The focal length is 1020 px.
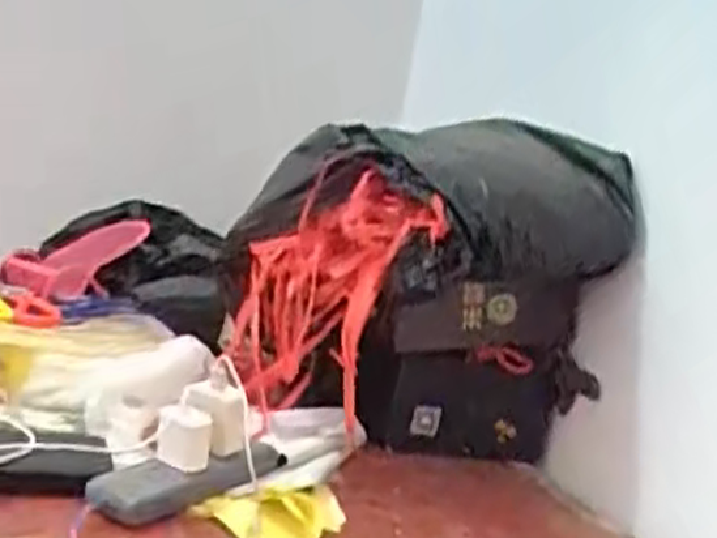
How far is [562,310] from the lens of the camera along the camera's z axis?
1080 millimetres

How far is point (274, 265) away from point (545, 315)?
292 mm

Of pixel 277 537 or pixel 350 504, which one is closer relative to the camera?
pixel 277 537

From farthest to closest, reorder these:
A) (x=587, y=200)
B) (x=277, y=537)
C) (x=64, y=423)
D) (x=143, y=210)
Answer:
(x=143, y=210), (x=587, y=200), (x=64, y=423), (x=277, y=537)

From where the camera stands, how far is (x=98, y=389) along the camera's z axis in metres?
0.922

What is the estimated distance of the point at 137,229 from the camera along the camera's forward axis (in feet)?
3.618

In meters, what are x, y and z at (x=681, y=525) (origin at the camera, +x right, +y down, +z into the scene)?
(0.354, 0.282, 1.122)

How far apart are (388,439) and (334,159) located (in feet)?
0.981

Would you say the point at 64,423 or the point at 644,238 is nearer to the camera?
the point at 64,423

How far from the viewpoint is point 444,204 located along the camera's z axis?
0.929 meters

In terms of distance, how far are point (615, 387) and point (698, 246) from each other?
0.589 feet

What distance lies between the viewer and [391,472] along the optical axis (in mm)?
1036

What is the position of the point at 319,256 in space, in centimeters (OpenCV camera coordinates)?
(-4.0, -1.3, 103.1)

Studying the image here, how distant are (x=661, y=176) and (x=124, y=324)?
0.559 m

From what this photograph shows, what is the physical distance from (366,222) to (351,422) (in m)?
0.203

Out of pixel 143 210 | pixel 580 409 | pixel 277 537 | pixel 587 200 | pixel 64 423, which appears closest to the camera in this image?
pixel 277 537

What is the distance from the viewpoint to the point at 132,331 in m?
1.027

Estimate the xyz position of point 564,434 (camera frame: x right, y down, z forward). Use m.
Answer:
(0.228, 0.182, 1.126)

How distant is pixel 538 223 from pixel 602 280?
0.111 metres

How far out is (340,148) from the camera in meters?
0.993

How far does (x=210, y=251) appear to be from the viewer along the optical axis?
125.0 centimetres

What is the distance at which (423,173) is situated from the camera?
97.1 cm

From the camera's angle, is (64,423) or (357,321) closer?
(64,423)
